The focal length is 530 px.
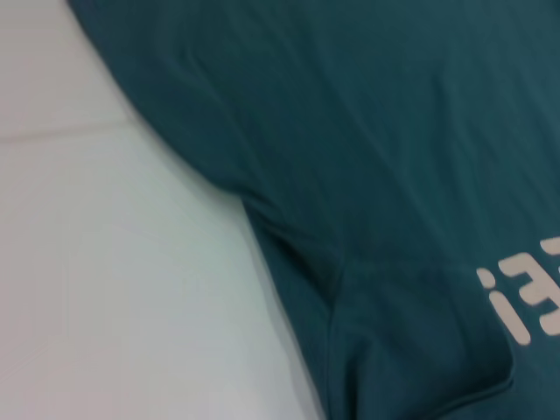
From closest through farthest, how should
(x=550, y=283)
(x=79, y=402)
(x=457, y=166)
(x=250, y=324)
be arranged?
(x=79, y=402) → (x=250, y=324) → (x=550, y=283) → (x=457, y=166)

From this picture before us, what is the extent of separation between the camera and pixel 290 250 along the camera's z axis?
30.9 centimetres

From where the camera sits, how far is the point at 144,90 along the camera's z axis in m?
0.375

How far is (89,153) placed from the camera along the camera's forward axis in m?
0.334

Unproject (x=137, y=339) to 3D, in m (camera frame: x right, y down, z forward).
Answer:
(-0.068, 0.063, 0.266)

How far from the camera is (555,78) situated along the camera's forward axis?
487 mm

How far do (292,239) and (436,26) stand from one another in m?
0.308

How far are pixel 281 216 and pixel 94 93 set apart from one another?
0.161 m

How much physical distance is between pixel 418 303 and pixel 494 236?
86 millimetres

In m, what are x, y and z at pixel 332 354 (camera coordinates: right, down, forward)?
(0.030, 0.072, 0.272)

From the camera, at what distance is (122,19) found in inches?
16.50

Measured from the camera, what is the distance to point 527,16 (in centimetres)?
55.1

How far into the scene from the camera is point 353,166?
36.7cm

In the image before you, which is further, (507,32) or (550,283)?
(507,32)

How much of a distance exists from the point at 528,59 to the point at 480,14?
0.239 feet

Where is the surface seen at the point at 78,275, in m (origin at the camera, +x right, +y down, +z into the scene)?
(-0.102, 0.033, 0.281)

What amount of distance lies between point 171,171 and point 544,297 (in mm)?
243

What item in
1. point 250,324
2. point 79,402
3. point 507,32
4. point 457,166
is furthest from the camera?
point 507,32

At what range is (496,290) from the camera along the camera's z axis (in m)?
0.325

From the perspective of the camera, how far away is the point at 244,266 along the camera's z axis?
0.304 meters

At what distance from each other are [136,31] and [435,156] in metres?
0.245

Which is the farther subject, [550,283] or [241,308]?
[550,283]

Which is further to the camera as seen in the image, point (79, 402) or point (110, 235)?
point (110, 235)
